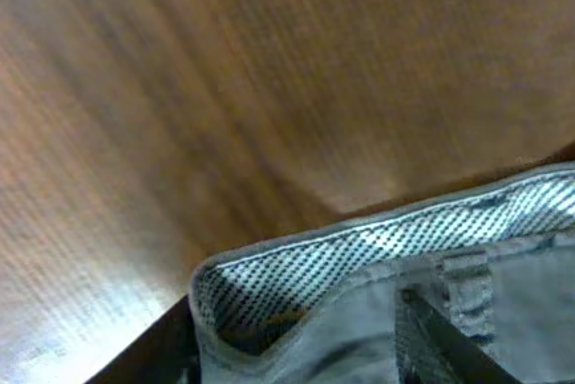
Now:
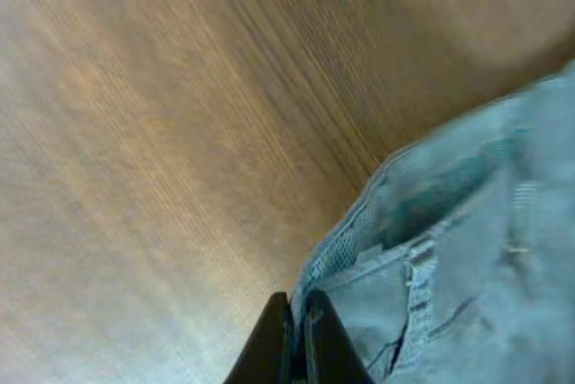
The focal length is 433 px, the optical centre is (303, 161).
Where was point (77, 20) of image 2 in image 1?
out of view
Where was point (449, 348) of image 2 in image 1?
out of view
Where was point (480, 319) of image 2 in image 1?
out of view
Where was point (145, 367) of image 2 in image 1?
out of view
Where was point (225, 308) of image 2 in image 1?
out of view
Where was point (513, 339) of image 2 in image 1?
out of view
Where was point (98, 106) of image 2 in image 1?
out of view
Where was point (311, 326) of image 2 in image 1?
on the gripper
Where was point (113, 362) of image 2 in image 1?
out of view
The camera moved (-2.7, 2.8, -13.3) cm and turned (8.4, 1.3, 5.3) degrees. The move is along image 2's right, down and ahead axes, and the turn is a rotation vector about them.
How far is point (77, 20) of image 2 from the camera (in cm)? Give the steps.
In image 1: out of view, so can't triangulate
Depth ≈ 18.8 cm
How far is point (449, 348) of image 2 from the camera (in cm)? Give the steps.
In image 1: out of view, so can't triangulate
Depth ≈ 24.6 cm
